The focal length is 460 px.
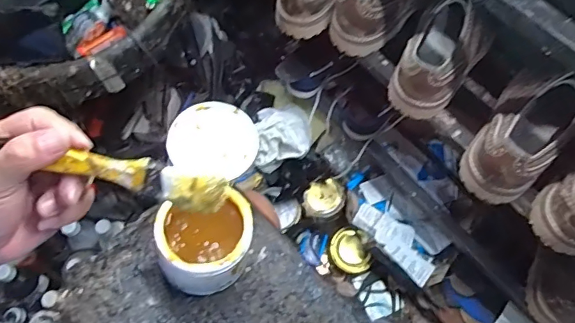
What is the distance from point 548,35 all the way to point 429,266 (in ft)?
1.962

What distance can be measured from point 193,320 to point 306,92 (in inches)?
20.68

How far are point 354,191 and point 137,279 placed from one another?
22.10 inches

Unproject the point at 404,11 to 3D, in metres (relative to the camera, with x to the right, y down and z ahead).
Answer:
(0.175, -0.225, 0.682)

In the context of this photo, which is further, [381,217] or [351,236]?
[351,236]

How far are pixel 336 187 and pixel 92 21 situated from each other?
602mm

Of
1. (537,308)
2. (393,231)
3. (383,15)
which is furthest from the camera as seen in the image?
(393,231)

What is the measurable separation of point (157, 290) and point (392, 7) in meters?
0.485

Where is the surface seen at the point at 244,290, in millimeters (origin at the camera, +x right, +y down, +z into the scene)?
(-51, 153, 542)

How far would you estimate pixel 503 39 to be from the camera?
2.214 ft

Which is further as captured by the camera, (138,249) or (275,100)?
(275,100)

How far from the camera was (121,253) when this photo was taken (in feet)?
1.802

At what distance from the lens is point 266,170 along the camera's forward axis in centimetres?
100.3

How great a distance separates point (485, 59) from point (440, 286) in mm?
464

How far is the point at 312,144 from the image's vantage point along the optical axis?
102.5 cm

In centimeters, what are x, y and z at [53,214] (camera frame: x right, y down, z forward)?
(-17.2, 3.9, 33.4)

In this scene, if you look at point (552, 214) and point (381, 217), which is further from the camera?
point (381, 217)

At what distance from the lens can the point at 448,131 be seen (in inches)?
25.31

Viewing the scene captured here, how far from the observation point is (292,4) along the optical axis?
2.143 ft

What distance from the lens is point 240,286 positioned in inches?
21.47

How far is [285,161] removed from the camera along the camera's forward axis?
3.321 feet

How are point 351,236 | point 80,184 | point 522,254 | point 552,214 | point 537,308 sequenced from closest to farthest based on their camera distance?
point 80,184, point 552,214, point 537,308, point 522,254, point 351,236

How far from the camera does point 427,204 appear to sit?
0.827 m
